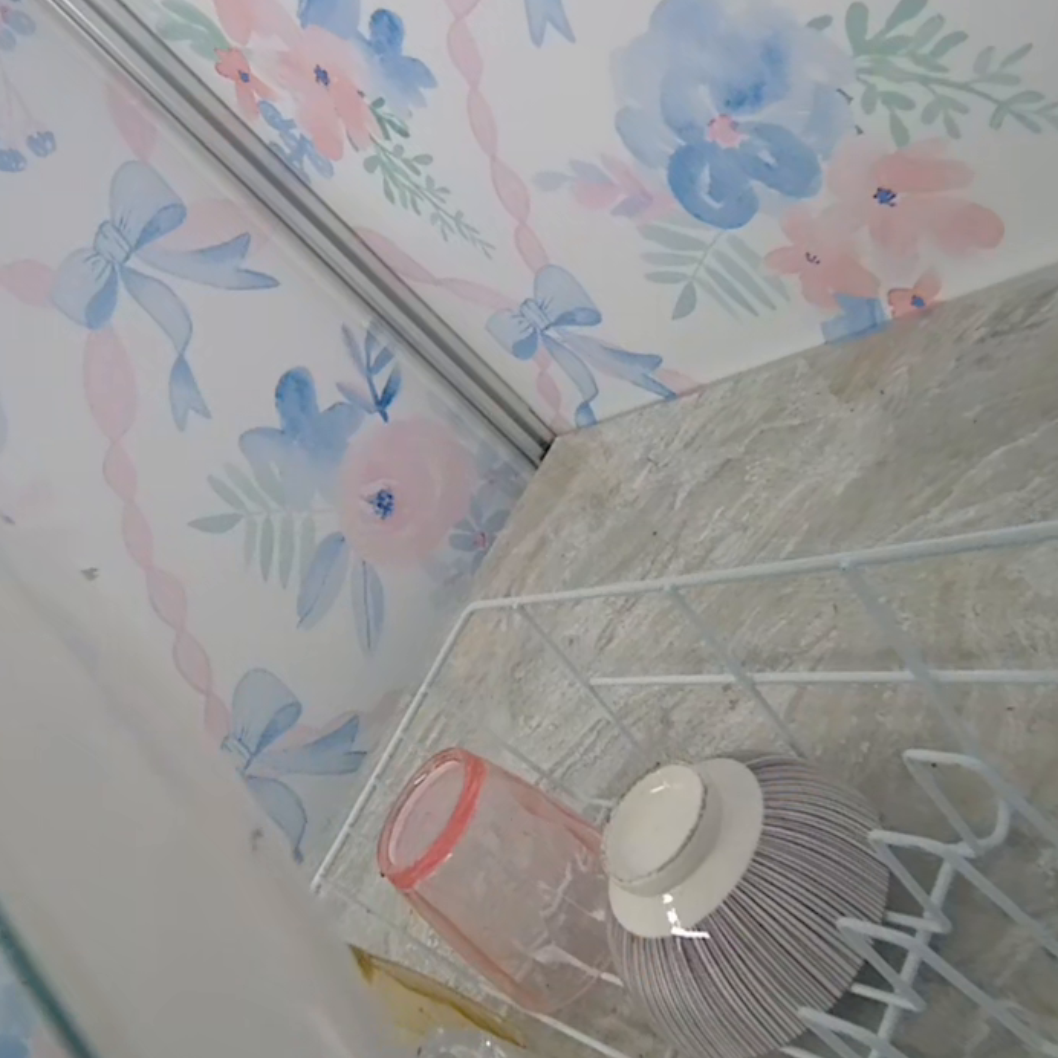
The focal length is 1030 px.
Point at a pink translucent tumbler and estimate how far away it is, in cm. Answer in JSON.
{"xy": [483, 846], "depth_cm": 41.7}
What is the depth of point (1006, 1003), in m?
0.320
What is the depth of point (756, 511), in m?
0.604
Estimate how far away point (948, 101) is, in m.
0.514
